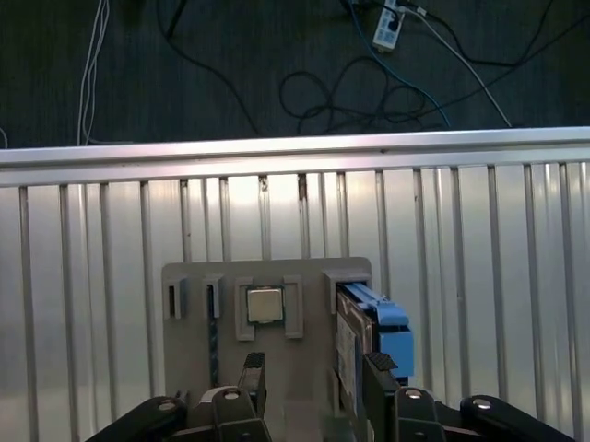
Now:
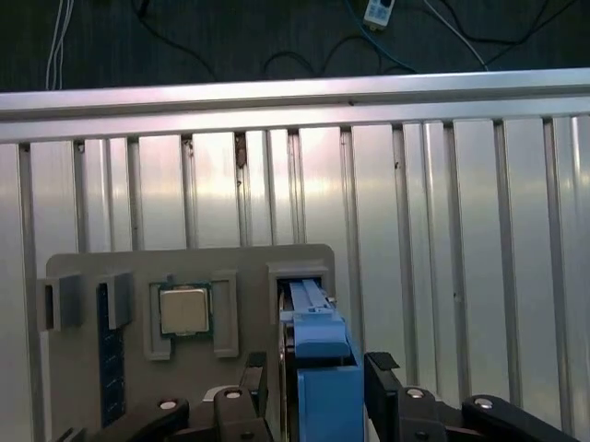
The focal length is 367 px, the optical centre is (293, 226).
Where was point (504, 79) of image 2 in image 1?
[496, 136]
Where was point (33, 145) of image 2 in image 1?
[151, 182]
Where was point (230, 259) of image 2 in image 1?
[296, 267]
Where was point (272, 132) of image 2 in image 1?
[325, 174]
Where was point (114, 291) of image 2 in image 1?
[218, 291]
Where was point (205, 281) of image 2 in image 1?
[279, 283]
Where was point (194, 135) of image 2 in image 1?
[269, 176]
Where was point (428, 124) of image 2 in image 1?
[439, 169]
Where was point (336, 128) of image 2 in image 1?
[373, 171]
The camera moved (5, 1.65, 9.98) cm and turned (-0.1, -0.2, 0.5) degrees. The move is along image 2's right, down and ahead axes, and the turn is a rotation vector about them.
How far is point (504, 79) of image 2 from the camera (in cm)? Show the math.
Same point in image 1: (496, 136)
Lens distortion: small
Corrected for the turn = (496, 136) rotated by (0.1, 0.2, -0.5) degrees = (497, 133)
Shift in y = 133 - 79 = 54 px
Pixels from centre = 133 - 226 = -93 px
Depth = (focal length · move down - pixels from centre · move ahead) / shift = (367 · 1.65 - (-93) · 9.98) / 54 = (605.55 - (-928.14)) / 54 = 1533.69 / 54 = 28.4 cm
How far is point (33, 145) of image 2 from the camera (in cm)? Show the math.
Same point in image 1: (151, 182)
Lens distortion: small
Corrected for the turn = (151, 182) rotated by (0.1, 0.2, -0.5) degrees = (152, 183)
Shift in x = 152 - 33 = 119 px
Pixels from centre = 152 - 293 = -141 px
Depth = (focal length · move right - pixels from centre · move ahead) / shift = (367 · 5 - (-141) · 9.98) / 119 = (1835 - (-1407.18)) / 119 = 3242.18 / 119 = 27.2 cm
